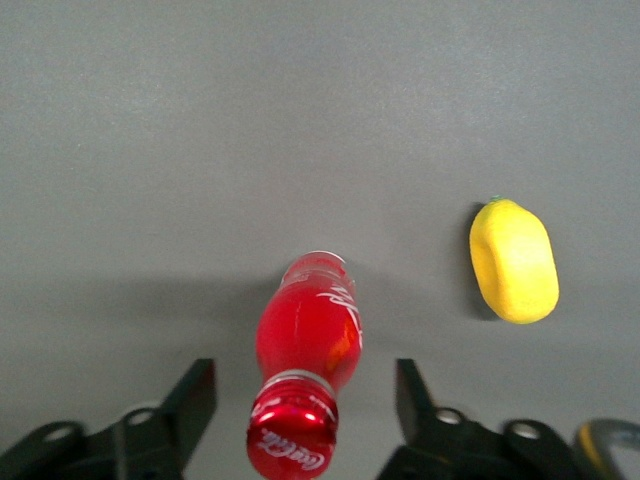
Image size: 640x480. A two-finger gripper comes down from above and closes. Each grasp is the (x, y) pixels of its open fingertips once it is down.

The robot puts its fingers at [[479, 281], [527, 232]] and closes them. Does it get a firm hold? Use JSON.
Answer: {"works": false, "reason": "too_narrow"}

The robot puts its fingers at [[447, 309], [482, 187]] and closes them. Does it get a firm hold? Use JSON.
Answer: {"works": false, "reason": "slips"}

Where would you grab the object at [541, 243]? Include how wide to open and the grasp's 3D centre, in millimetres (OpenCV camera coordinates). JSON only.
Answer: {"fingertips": [[486, 319], [525, 198]], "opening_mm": 90, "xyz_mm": [128, 14, 271]}

